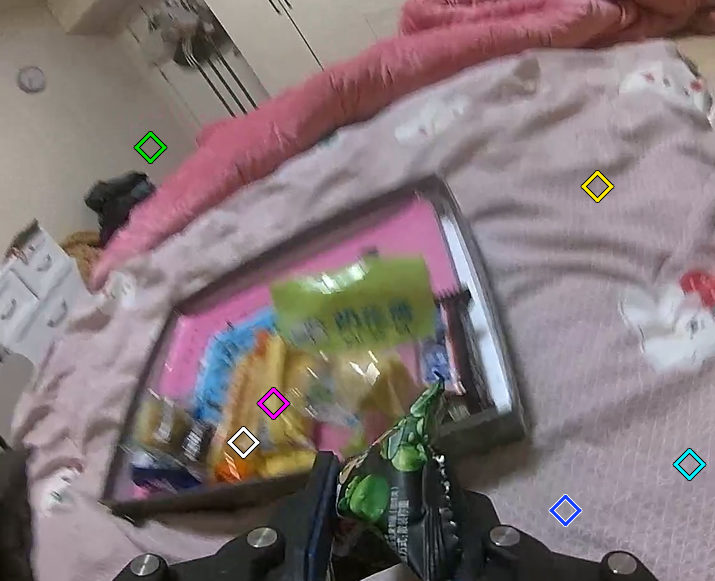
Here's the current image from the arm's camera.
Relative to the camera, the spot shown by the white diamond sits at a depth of 19.5 centimeters.
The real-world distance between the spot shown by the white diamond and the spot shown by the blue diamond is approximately 16.2 centimeters.
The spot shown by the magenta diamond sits 20.2 centimeters from the camera.
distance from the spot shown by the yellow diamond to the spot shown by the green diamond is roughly 316.2 centimeters
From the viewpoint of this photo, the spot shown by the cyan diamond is 9.6 centimeters away.
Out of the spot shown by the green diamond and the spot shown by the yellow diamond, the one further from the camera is the spot shown by the green diamond.
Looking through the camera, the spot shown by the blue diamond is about 11.4 centimeters away.
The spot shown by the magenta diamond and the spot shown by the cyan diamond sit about 20.0 centimeters from each other.
